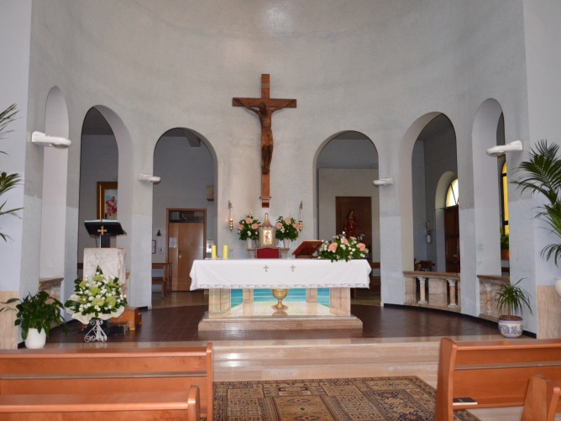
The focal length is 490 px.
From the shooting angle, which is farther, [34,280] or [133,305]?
[133,305]

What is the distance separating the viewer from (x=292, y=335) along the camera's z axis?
7159mm

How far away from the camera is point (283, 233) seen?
10.5 meters

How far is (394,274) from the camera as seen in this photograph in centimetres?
1059

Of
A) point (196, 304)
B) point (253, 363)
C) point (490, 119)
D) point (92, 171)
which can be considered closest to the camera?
point (253, 363)

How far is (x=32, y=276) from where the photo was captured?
6622 mm

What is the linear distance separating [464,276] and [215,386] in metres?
5.62

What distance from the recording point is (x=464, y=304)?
909cm

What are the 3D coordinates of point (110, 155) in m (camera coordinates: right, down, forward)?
(-5.15, -1.65, 14.79)

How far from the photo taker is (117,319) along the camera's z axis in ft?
25.2

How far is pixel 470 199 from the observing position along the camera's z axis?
29.2 ft

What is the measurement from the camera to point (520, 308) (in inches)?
288

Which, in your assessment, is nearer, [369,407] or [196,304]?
[369,407]

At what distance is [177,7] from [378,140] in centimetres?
527

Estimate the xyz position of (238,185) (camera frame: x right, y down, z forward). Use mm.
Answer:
(-966, -573, 11144)

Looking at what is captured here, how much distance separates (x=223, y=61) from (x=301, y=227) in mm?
4182

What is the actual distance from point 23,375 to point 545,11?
800cm

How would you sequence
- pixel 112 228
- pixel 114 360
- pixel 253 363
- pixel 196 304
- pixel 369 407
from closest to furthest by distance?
pixel 114 360 < pixel 369 407 < pixel 253 363 < pixel 112 228 < pixel 196 304

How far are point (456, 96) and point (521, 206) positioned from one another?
2940mm

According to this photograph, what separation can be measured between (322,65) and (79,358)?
9.72 metres

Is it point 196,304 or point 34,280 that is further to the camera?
point 196,304

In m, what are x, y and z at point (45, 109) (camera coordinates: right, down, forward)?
(-3.56, -1.53, 7.39)

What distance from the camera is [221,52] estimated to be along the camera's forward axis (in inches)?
441
